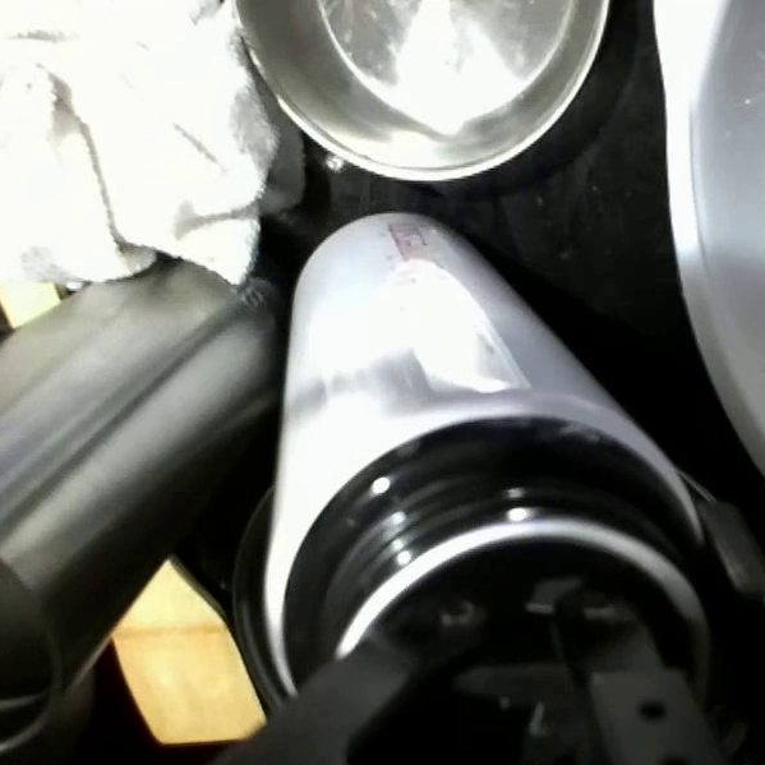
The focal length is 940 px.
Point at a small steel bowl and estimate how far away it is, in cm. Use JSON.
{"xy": [428, 77], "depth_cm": 30.3}
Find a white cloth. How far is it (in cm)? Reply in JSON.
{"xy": [96, 142], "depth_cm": 26.6}
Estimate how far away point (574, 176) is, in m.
0.317
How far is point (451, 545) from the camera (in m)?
0.134
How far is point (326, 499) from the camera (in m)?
0.149
